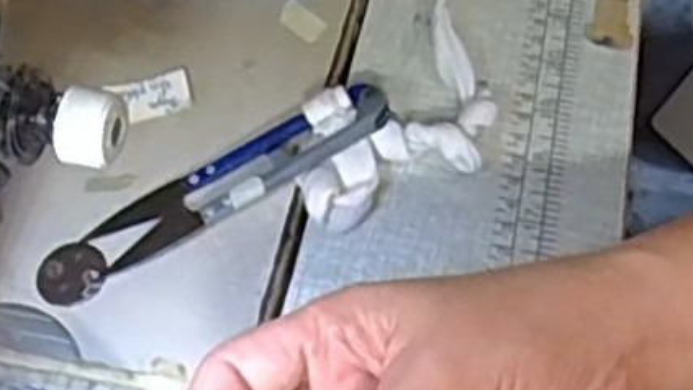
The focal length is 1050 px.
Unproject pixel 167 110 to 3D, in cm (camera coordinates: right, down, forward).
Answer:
(-7.0, -3.3, 40.9)

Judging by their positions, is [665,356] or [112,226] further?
[112,226]

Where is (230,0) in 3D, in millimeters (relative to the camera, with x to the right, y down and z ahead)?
(-49, -82, 441)

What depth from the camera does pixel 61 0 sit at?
1.455 feet

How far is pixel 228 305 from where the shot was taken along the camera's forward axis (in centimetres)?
36.8

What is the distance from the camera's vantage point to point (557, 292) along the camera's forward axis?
0.929 feet

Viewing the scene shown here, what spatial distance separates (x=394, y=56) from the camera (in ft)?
1.385

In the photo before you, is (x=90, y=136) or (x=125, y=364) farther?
(x=125, y=364)

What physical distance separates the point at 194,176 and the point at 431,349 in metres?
0.145

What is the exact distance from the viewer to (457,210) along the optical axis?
1.259 feet

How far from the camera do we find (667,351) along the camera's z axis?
302mm

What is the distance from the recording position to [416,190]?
1.277ft

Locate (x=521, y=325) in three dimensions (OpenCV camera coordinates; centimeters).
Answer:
(4.6, 3.4, 27.7)

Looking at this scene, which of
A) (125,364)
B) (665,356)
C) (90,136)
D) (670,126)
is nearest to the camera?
(90,136)

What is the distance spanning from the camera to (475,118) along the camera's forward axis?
0.387 m

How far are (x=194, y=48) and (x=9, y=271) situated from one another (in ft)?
0.383

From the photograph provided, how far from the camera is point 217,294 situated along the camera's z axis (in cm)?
37.0

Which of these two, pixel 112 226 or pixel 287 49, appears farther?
pixel 287 49

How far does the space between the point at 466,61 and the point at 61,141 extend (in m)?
0.194

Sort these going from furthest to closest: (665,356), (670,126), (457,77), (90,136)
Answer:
(670,126)
(457,77)
(665,356)
(90,136)

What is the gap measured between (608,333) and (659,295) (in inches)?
0.83

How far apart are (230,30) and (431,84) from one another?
88 millimetres
